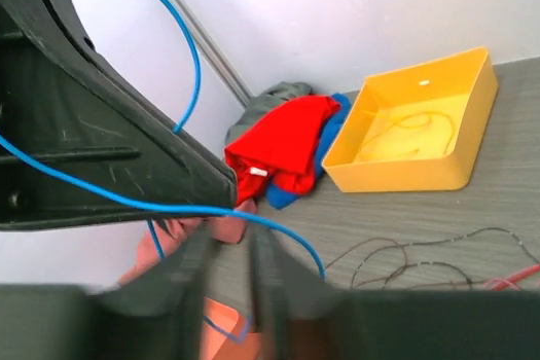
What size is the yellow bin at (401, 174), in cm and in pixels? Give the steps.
True size ≈ 19.1 cm
Edge pixels: (344, 122), (488, 118)
Size in pixels = √((488 − 344)² + (122 − 118)²) = 144 px
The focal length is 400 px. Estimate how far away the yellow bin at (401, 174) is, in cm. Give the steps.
Distance = focal length × true size / size in pixels = 400 × 19.1 / 144 = 53.1 cm
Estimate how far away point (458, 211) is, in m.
0.453
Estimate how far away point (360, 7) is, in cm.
64.4
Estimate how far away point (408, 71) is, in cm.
60.2
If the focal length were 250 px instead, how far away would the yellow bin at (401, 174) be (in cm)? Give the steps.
Distance = focal length × true size / size in pixels = 250 × 19.1 / 144 = 33.2 cm
